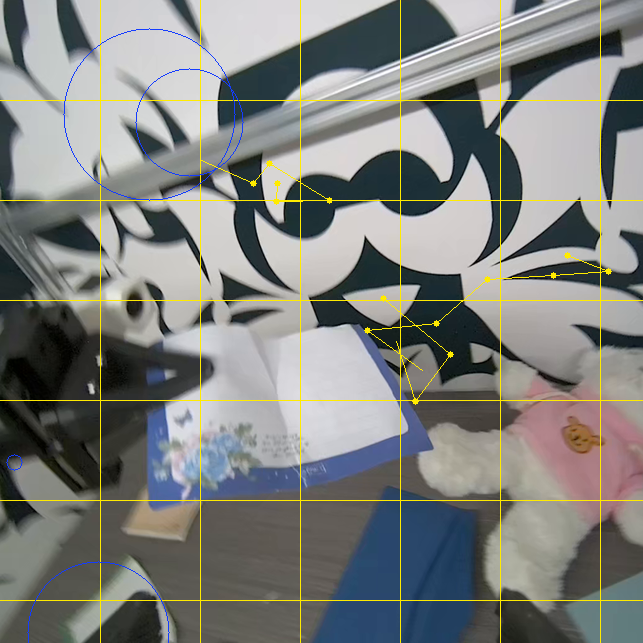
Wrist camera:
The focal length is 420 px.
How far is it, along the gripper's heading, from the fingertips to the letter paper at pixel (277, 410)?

about 6.6 in

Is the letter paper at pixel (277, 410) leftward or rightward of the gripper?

left

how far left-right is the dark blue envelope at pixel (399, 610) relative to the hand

2.6 in right

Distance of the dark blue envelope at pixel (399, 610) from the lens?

about 17.8 in

